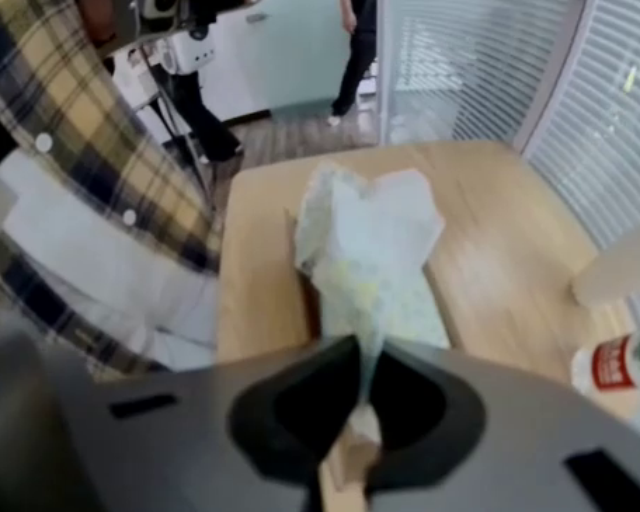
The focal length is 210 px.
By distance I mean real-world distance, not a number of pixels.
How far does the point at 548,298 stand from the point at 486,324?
0.11m

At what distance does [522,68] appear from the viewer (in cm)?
21.4

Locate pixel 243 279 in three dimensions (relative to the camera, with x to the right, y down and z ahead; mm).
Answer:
(-99, 31, 273)

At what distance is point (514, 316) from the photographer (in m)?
0.19

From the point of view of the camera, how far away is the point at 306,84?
1.74 metres

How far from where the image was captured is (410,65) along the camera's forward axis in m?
0.66

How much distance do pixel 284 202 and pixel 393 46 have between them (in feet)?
3.65

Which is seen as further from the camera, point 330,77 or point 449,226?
point 330,77

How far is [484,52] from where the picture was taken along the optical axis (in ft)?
0.95

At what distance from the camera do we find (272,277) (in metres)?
0.27

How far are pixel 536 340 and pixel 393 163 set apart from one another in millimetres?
348

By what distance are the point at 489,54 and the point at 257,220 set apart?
0.68 metres

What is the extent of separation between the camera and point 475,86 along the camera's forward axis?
0.38m

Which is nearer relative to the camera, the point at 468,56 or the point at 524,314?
the point at 524,314

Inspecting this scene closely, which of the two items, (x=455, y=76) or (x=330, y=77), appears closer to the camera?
(x=455, y=76)

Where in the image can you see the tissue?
(367, 232)

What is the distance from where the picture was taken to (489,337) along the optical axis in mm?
189

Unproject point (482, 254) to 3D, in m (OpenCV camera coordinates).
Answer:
(0.217, 0.003, 0.234)
